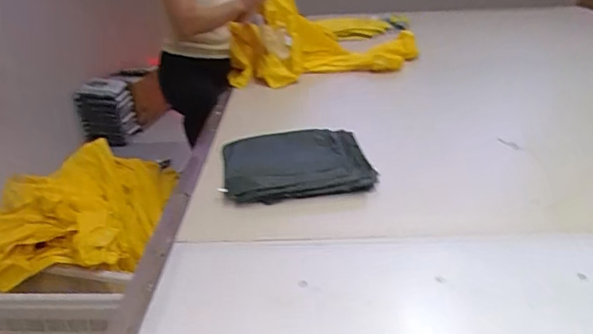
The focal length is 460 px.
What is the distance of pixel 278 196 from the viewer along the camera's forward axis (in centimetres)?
94.8

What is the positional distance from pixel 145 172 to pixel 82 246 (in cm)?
39.5

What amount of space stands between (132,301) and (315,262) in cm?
77.6

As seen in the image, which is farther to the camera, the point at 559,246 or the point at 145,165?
the point at 145,165

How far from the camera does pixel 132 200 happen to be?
1610 millimetres

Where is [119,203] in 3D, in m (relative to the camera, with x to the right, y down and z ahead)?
(-0.619, 0.127, 1.602)

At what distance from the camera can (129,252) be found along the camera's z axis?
154.7cm

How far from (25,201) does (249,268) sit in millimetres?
1056

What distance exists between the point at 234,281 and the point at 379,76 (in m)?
1.211

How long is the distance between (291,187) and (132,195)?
2.871 feet

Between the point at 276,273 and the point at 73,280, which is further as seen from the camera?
the point at 73,280

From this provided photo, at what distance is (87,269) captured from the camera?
1.390 metres

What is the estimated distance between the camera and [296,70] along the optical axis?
165.5 centimetres

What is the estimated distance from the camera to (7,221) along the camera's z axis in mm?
1459

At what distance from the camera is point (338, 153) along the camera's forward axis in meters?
1.082

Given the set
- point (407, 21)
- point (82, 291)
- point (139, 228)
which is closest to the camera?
point (82, 291)

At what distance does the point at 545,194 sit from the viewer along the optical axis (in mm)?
1214

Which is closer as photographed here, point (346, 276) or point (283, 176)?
point (346, 276)

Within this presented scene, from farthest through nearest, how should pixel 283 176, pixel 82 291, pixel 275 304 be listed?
pixel 82 291 → pixel 283 176 → pixel 275 304

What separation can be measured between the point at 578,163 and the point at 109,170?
4.714ft

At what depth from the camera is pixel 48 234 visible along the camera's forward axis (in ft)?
4.679

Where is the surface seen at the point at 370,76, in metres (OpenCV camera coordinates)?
(0.280, -0.340, 1.727)

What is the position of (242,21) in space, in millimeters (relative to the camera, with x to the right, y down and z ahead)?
(-208, -565, 1773)
